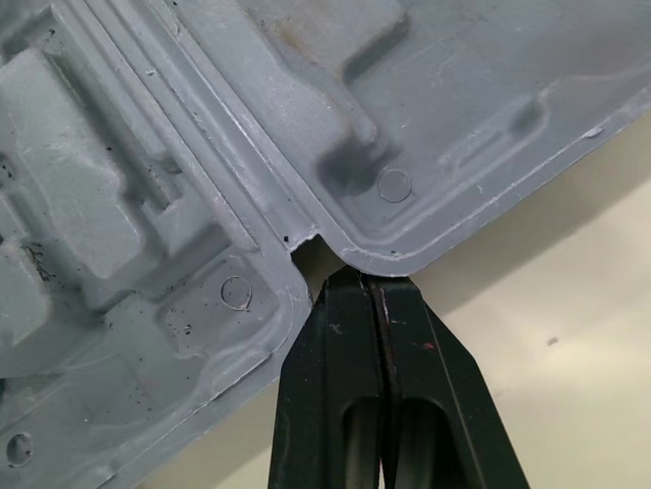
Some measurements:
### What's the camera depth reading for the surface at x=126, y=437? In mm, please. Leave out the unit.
103

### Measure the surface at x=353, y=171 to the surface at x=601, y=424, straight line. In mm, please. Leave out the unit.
82

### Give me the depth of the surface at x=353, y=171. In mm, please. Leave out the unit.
94

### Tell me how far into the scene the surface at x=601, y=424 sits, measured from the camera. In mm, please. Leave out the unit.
91

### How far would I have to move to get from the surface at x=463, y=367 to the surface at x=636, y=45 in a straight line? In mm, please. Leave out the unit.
76

